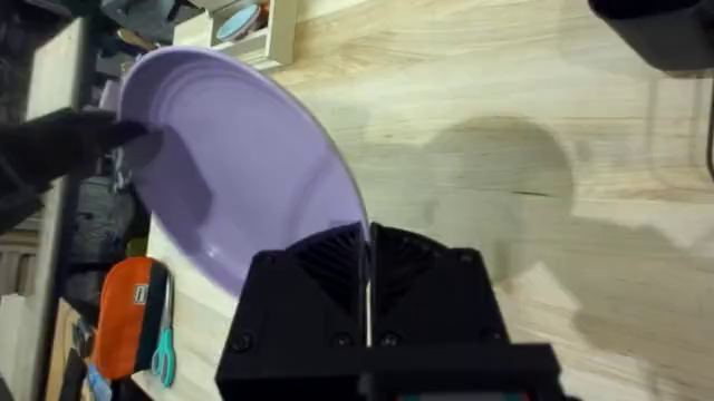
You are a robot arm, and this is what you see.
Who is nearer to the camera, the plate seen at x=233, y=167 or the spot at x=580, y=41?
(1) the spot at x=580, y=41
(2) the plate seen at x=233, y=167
(2)
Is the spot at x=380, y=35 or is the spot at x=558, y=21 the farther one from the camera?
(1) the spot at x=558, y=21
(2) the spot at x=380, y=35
(2)
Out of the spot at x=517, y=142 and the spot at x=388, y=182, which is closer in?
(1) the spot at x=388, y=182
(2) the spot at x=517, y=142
(2)
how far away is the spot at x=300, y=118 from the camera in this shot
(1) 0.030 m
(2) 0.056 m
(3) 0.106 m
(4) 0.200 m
(4)
